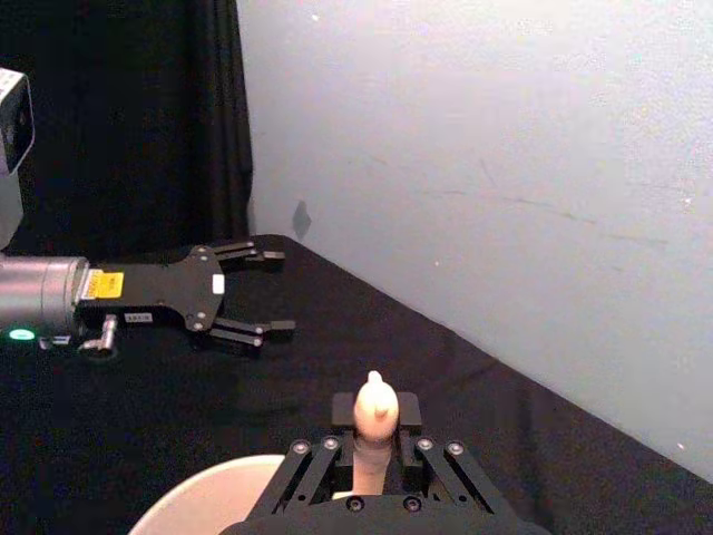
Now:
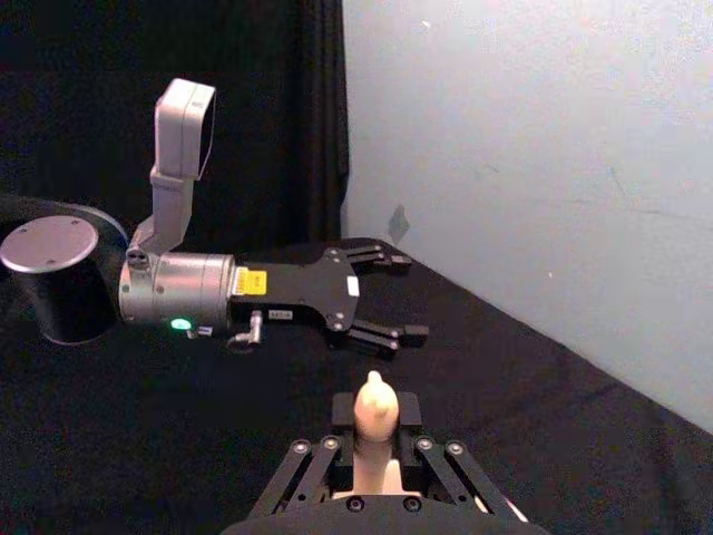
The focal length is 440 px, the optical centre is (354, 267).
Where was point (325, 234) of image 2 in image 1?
[231, 232]
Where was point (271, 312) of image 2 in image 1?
[127, 316]
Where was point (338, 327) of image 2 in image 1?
[197, 327]
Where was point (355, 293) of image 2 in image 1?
[220, 291]
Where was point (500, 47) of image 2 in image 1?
[382, 43]
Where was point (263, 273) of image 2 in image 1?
[119, 275]
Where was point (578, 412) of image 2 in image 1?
[458, 393]
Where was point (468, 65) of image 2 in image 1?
[355, 60]
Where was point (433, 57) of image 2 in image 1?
[324, 52]
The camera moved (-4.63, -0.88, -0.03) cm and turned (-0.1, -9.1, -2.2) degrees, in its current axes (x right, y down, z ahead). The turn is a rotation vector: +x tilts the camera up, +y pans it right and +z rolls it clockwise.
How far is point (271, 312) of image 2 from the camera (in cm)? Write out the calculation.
Same point in image 1: (127, 316)
Lens distortion: small
With the camera's turn undone = (127, 316) rotated by (0.1, 9.1, 2.2) degrees = (208, 305)
Shift in x = 208 - 271 = -63 px
Pixels from centre = 208 - 354 = -146 px
Depth = (focal length × move right - pixels from centre × move ahead) / shift = (440 × (-4.63) - (-146) × (-0.03)) / (-63) = (-2037.2 - 4.38) / (-63) = -2041.58 / (-63) = 32.4 cm
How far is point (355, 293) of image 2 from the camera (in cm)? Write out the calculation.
Same point in image 1: (220, 291)
Lens distortion: small
With the camera's turn undone = (220, 291) rotated by (0.1, 9.1, 2.2) degrees = (293, 286)
Shift in x = 293 - 355 = -62 px
Pixels from centre = 293 - 354 = -61 px
Depth = (focal length × move right - pixels from centre × move ahead) / shift = (440 × (-4.63) - (-61) × (-0.03)) / (-62) = (-2037.2 - 1.83) / (-62) = -2039.03 / (-62) = 32.9 cm
